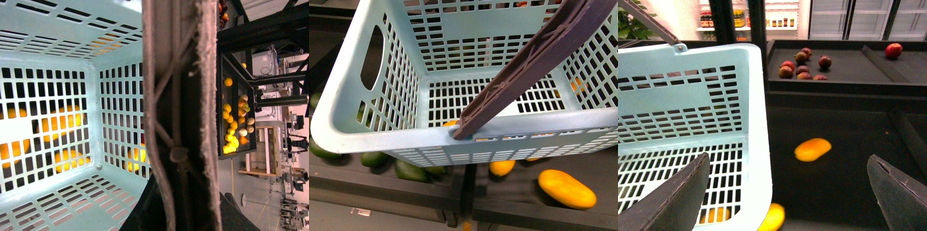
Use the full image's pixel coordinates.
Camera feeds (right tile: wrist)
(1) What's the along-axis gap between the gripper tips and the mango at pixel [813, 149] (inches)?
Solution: About 13.5 inches
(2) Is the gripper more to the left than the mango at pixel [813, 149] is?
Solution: Yes
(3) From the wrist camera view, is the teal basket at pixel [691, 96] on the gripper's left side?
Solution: Yes
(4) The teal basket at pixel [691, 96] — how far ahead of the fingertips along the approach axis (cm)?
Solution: About 23.8 centimeters
